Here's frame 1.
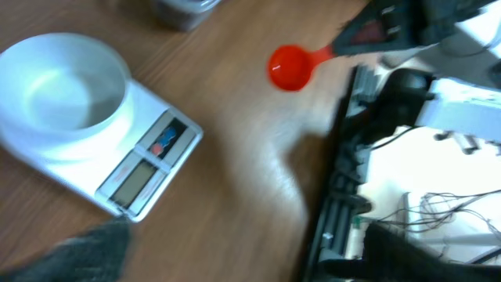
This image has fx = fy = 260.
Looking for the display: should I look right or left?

left

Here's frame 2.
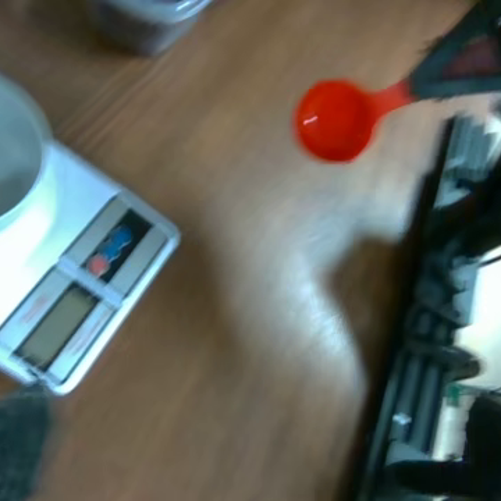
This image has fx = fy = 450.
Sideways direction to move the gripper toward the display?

left

